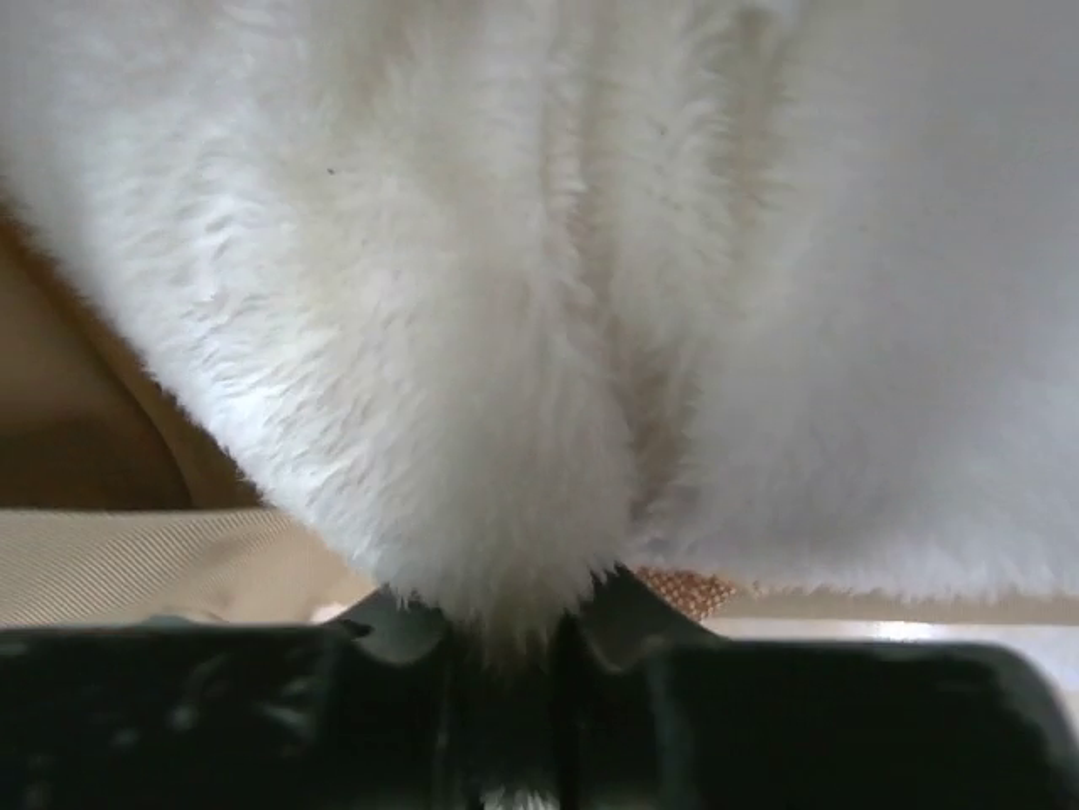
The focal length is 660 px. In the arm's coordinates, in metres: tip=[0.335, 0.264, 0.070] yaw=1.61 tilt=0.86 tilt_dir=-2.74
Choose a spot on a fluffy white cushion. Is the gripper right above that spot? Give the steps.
Fluffy white cushion: pixel (506, 338)
Spot straight below the gripper: (522, 500)
Error right in the picture: about 0.017 m, ignoring height (the point only appears left of the landing spot because of the viewpoint)
Error up in the picture: about 0.035 m
Picture right, in the arm's axes = (cos(yaw), sin(yaw)) = (cos(1.61), sin(1.61)) = (-0.039, 0.999)
Picture up, in the arm's axes = (-sin(yaw), cos(yaw)) = (-0.999, -0.039)
Move = error right * picture right + error up * picture up = 0.017 * (-0.039, 0.999) + 0.035 * (-0.999, -0.039) = (-0.036, 0.016) m
Goal = tip + move = (0.335, 0.264) + (-0.036, 0.016) = (0.299, 0.280) m
Length of the move = sqrt((-0.036)^2 + 0.016^2) = 0.039 m
Lined up (within 0.02 m)? 0.039 >= 0.02, so no
